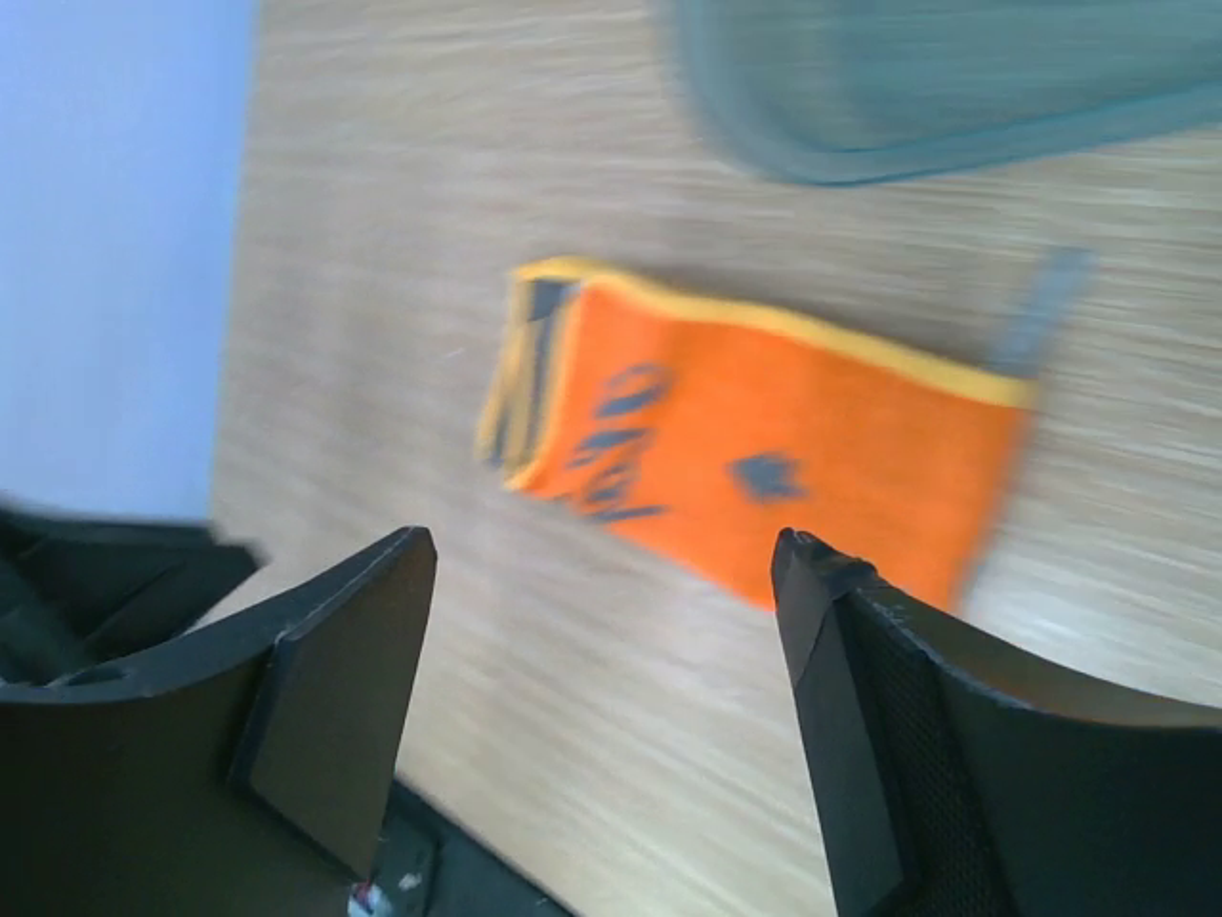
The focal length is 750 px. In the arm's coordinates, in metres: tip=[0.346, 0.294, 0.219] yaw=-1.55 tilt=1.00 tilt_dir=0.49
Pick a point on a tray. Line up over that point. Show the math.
Tray: pixel (919, 96)
Where the gripper would land: (887, 493)
Gap right in the picture ≈ 0.012 m
Gap up in the picture ≈ 0.162 m
Picture right, in the arm's axes = (cos(yaw), sin(yaw)) = (cos(-1.55), sin(-1.55)) = (0.021, -1.000)
Picture up, in the arm's axes = (-sin(yaw), cos(yaw)) = (1.000, 0.021)
Move = gap right · picture right + gap up · picture up = 0.012 · (0.021, -1.000) + 0.162 · (1.000, 0.021) = (0.162, -0.009) m
Target = tip + move = (0.346, 0.294) + (0.162, -0.009) = (0.508, 0.285) m
Length of the move = √(0.162² + (-0.009)²) = 0.162 m
Already lined up (within 0.02 m)? 0.162 ≥ 0.02, so no
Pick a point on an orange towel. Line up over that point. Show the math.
Orange towel: pixel (764, 459)
Where the gripper would land: (887, 493)
Gap right in the picture ≈ -0.055 m
Gap up in the picture ≈ 0.013 m
Picture right, in the arm's axes = (cos(yaw), sin(yaw)) = (cos(-1.55), sin(-1.55)) = (0.021, -1.000)
Picture up, in the arm's axes = (-sin(yaw), cos(yaw)) = (1.000, 0.021)
Move = gap right · picture right + gap up · picture up = -0.055 · (0.021, -1.000) + 0.013 · (1.000, 0.021) = (0.012, 0.055) m
Target = tip + move = (0.346, 0.294) + (0.012, 0.055) = (0.358, 0.349) m
Length of the move = √(0.012² + 0.055²) = 0.056 m
Already lined up (within 0.02 m)? 0.056 ≥ 0.02, so no
